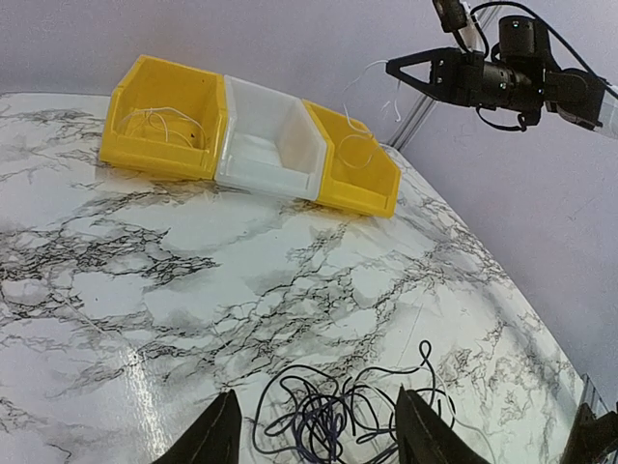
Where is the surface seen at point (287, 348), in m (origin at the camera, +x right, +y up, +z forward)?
(-0.022, -0.087, 0.249)

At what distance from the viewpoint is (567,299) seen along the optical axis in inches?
20.31

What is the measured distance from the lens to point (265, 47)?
47.7 cm

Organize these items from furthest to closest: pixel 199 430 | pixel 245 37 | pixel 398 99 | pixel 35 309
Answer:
pixel 398 99 → pixel 245 37 → pixel 35 309 → pixel 199 430

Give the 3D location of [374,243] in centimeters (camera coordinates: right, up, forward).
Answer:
(7.6, -0.6, 41.7)

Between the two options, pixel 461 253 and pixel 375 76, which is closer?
pixel 461 253

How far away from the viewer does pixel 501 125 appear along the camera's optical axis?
0.62 m

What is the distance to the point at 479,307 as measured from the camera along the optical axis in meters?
0.43

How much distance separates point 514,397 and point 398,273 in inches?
8.89

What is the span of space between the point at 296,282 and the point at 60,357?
21.2 cm

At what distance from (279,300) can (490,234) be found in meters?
0.56

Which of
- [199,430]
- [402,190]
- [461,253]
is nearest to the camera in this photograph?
[199,430]

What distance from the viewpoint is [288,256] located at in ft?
1.07

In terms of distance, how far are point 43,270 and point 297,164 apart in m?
0.31

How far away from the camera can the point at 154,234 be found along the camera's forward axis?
0.26 metres

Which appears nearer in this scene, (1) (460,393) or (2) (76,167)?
(2) (76,167)

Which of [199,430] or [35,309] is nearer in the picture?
[199,430]

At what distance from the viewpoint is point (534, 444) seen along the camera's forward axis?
0.28 meters

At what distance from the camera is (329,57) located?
1.796ft

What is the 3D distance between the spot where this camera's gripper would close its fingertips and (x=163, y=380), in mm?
141

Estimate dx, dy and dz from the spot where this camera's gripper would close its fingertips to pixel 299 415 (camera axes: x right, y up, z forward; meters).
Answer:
(-0.012, -0.074, 0.118)

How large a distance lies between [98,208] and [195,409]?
0.19m

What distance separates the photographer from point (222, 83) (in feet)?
1.22

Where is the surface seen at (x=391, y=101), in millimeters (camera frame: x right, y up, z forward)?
(181, 323, 714)

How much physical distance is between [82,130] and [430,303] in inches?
18.62

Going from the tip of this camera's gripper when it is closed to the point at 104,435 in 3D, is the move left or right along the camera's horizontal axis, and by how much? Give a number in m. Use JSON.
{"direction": "left", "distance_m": 0.124}

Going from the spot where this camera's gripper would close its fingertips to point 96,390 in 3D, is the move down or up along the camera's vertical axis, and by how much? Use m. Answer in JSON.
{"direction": "down", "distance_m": 0.041}
